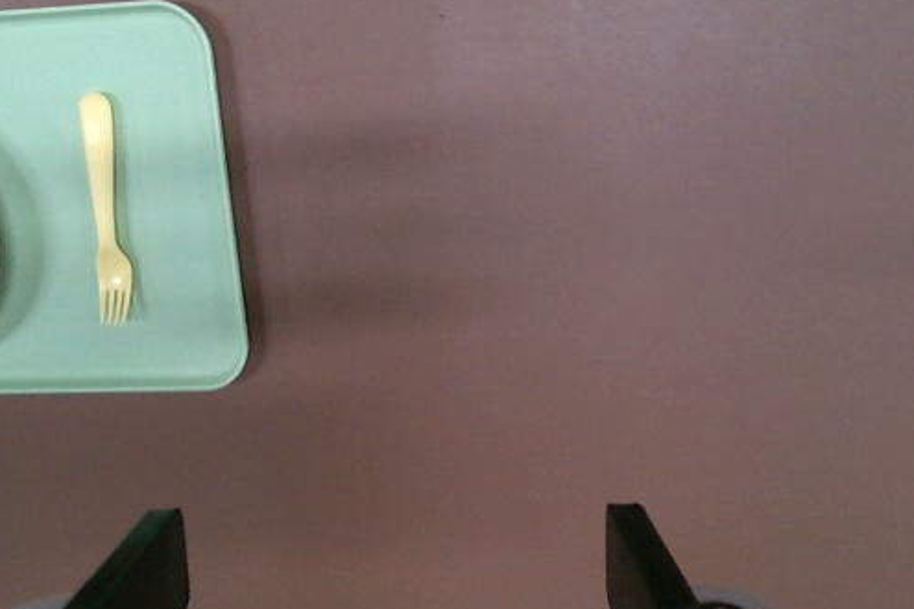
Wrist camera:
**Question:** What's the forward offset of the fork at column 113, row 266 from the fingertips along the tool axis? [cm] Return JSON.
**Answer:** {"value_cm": 33.9}

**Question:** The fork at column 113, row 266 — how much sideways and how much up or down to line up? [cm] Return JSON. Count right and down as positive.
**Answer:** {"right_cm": -21.7, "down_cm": -1.3}

